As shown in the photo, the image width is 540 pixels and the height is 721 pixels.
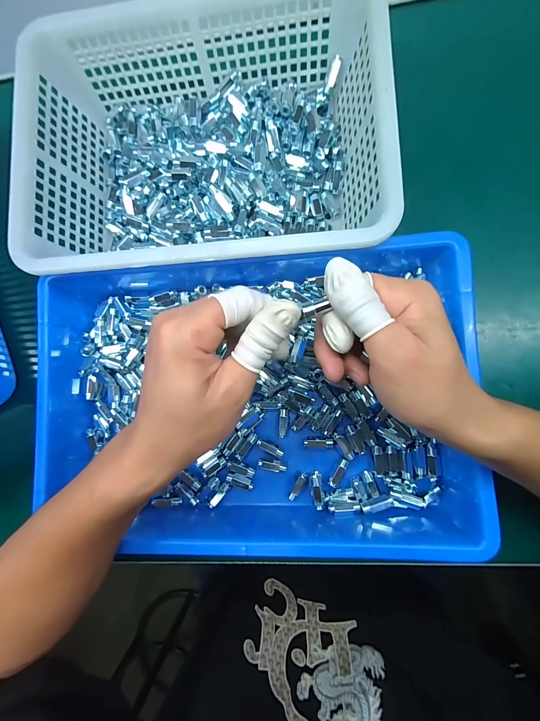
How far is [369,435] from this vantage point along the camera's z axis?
265mm

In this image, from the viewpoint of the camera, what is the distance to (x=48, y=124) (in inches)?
10.44

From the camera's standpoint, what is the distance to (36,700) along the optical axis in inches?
6.77

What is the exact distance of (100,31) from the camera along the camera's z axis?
10.00 inches

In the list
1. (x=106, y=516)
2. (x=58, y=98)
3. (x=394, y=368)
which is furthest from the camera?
(x=58, y=98)

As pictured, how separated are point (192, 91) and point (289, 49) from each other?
10.4cm

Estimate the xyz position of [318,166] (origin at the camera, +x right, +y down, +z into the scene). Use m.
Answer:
(0.050, -0.198, 0.289)

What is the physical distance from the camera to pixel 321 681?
25.2 centimetres

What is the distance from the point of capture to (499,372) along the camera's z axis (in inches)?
10.60

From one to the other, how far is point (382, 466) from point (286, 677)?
203 millimetres

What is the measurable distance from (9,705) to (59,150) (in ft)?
1.381

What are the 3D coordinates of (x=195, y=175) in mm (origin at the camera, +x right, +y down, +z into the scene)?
(-72, -178, 273)

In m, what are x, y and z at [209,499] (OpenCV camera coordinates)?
(-0.059, 0.135, 0.276)

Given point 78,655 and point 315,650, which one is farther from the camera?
point 78,655

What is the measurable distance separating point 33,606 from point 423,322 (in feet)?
0.925

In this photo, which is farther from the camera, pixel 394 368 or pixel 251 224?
pixel 251 224

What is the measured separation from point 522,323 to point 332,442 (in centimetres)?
21.3

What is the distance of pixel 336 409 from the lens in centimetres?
27.1

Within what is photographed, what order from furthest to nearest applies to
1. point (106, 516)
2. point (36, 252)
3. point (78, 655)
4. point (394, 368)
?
point (78, 655), point (36, 252), point (106, 516), point (394, 368)

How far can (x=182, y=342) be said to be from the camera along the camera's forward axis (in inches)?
5.50

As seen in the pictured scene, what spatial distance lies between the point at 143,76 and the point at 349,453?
0.425 meters

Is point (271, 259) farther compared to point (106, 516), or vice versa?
point (271, 259)

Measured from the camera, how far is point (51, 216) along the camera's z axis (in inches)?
10.34
